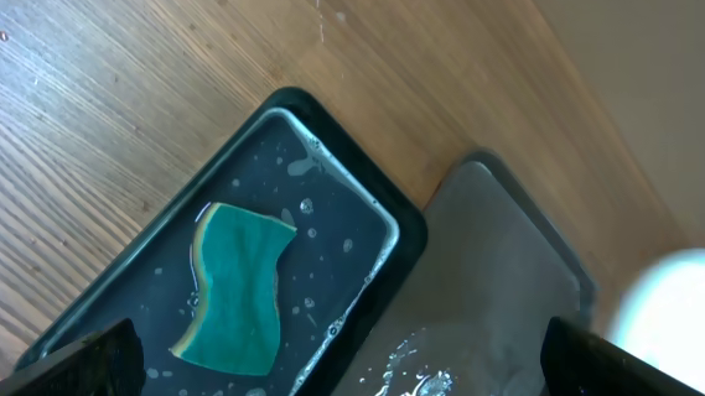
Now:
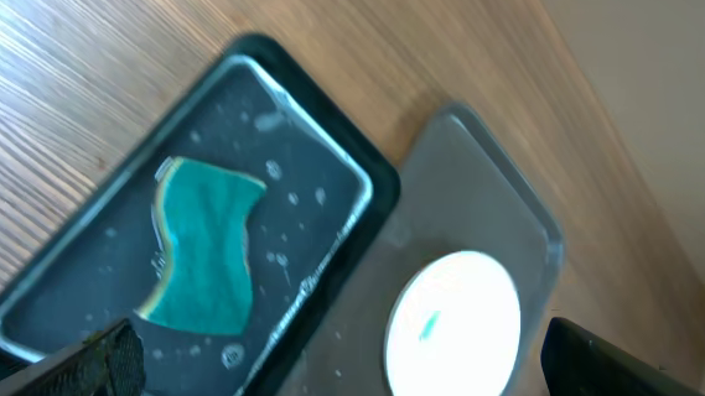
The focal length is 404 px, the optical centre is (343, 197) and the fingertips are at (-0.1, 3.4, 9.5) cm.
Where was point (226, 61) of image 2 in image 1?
[263, 112]
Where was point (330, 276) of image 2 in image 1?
[357, 320]
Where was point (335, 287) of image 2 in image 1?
[362, 331]
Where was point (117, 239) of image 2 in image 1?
[158, 278]
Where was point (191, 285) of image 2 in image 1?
[224, 325]
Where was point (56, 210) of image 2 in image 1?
[104, 250]
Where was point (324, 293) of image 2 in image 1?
[350, 337]
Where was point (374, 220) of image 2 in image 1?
[402, 266]
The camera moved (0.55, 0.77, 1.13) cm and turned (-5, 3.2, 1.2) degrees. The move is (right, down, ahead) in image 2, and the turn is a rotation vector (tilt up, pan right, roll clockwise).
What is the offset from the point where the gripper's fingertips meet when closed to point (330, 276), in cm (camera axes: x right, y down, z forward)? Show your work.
Match in image 1: (357, 320)
Lens distortion: small
With the camera's turn undone = (357, 320) rotated by (5, -3.2, -1.2) degrees = (337, 282)
Shift in x = 337 - 330 = 7 px, too small to triangulate
Estimated depth ≈ 34.6 cm
Right of the camera = (x - centre x) · depth / focal length = (330 - 343) · 34.6 / 404 = -1.1 cm
Down from the camera = (y - centre y) · depth / focal length = (276 - 197) · 34.6 / 404 = 6.8 cm
From the fingertips = (right, down, depth) - fingertips = (-1.1, 6.8, 34.6) - (-0.1, 3.4, 9.5) = (-1.0, 3.4, 25.1) cm
Between the fingers? no
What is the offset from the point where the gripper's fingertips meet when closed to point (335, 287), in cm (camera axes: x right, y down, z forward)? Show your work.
Match in image 1: (362, 331)
Lens distortion: small
With the camera's turn undone = (362, 331) rotated by (5, -3.2, -1.2) degrees = (342, 293)
Shift in x = 342 - 335 = 7 px, too small to triangulate
Estimated depth ≈ 34.0 cm
Right of the camera = (x - centre x) · depth / focal length = (335 - 343) · 34.0 / 404 = -0.7 cm
Down from the camera = (y - centre y) · depth / focal length = (287 - 197) · 34.0 / 404 = 7.6 cm
From the fingertips = (right, down, depth) - fingertips = (-0.7, 7.6, 34.0) - (-0.1, 3.4, 9.5) = (-0.6, 4.2, 24.5) cm
Between the fingers? no
